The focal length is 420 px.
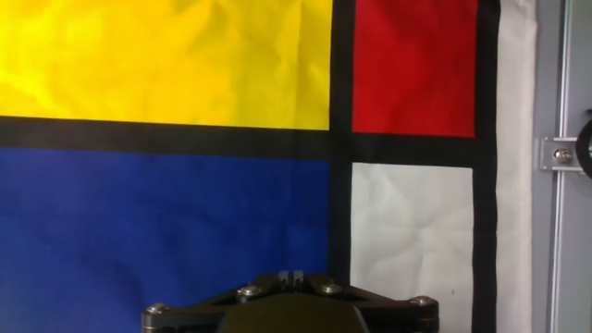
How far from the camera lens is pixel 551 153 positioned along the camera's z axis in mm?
368

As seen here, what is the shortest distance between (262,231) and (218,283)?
57mm

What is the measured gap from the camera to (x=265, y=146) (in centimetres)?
36.3

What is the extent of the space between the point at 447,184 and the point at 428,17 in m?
0.15

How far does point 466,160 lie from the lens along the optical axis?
367 millimetres

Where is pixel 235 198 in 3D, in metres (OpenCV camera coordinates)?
(-0.055, 0.031, 0.361)

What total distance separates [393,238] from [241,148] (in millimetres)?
153

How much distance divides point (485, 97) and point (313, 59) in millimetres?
155

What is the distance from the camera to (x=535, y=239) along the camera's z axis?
0.37m

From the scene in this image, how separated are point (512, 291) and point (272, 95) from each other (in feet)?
0.89

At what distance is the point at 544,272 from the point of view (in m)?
0.37

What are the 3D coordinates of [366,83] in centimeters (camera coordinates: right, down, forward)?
(6.0, -6.9, 36.6)

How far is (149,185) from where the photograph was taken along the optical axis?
1.180 feet

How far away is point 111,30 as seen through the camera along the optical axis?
36.2cm

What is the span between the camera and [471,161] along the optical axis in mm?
367

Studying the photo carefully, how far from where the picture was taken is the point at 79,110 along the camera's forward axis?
35.9 cm

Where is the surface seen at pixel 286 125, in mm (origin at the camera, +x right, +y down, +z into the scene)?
(-11, -33, 364)
